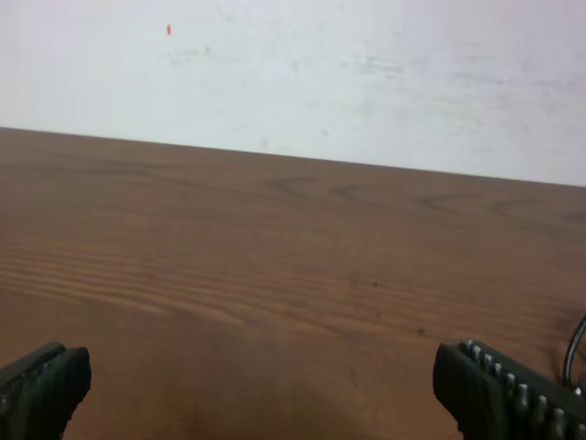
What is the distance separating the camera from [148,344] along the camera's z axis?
0.987 feet

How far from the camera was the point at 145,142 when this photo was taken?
632 millimetres

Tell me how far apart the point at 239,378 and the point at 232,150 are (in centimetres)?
41.5

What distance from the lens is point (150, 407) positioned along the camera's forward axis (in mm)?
258

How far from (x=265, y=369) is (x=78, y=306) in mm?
171

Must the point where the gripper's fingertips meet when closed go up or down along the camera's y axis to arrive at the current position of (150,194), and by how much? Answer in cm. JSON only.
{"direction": "up", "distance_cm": 6.6}

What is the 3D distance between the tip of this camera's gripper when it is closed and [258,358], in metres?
0.217

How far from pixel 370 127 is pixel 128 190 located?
1.165 feet

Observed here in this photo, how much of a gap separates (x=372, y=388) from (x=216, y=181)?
1.135 ft

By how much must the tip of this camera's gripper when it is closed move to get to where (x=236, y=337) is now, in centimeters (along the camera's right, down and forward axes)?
(-3.9, 6.0, 22.0)

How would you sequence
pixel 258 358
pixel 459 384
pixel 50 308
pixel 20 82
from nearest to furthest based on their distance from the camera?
1. pixel 459 384
2. pixel 258 358
3. pixel 50 308
4. pixel 20 82

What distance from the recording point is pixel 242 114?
23.40 inches

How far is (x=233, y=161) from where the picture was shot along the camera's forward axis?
0.597 meters

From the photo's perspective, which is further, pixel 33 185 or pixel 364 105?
pixel 364 105

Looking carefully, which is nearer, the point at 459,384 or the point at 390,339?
the point at 459,384

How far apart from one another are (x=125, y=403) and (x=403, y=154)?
0.508m

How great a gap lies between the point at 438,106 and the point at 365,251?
280 millimetres

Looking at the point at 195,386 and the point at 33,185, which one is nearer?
the point at 195,386

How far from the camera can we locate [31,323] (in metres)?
0.306

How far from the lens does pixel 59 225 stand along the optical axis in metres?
0.424

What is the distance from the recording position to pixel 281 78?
1.859 feet

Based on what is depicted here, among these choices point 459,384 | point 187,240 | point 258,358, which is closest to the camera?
point 459,384

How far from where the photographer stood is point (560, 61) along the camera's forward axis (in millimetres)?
544

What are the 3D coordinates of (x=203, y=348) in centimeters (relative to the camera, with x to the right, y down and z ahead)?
(-7.0, 10.0, 30.2)

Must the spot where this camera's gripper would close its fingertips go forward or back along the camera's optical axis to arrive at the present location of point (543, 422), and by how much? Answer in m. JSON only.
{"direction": "back", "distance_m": 0.027}

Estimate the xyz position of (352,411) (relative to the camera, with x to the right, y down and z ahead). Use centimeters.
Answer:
(4.0, 12.9, 26.9)

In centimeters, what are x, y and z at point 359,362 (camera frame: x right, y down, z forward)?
(5.0, 10.8, 30.4)
